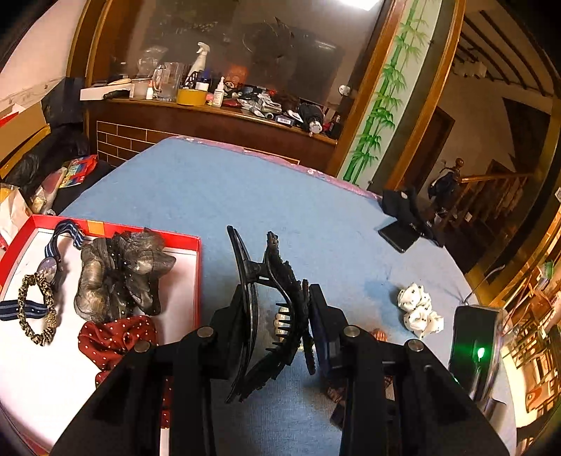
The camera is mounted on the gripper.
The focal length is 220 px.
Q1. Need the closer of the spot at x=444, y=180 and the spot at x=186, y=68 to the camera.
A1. The spot at x=186, y=68.

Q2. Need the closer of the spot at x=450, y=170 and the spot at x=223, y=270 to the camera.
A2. The spot at x=223, y=270.

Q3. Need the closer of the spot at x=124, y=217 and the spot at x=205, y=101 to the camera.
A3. The spot at x=124, y=217.

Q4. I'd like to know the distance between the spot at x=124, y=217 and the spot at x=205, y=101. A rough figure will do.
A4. ~568 mm.

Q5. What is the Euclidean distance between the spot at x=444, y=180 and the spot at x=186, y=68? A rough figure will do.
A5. ~2825 mm.

